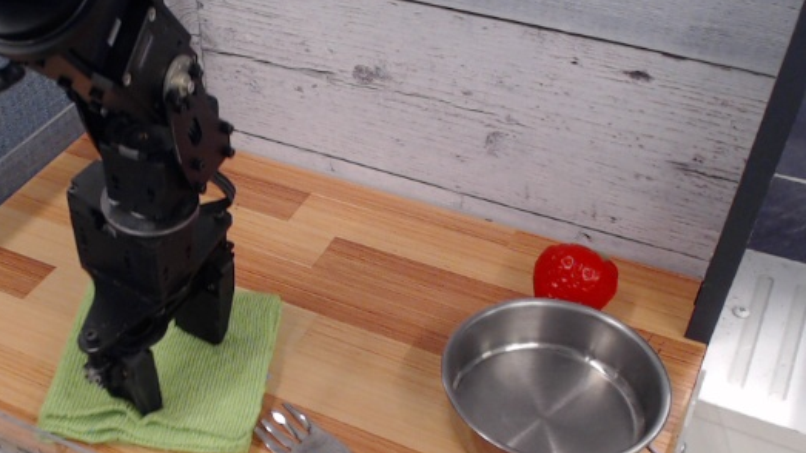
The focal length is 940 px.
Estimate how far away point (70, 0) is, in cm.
25.0
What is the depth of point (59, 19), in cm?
25.0
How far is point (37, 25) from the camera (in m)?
0.251
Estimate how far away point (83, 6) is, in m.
0.252
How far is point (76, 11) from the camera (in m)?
0.252
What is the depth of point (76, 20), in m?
0.255
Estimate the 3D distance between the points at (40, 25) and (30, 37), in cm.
0.8
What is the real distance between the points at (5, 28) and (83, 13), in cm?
2.1
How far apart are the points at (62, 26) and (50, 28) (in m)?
0.003
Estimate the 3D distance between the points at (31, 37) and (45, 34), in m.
0.004
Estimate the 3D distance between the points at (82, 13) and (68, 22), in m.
0.005
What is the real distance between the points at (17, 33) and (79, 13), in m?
0.018
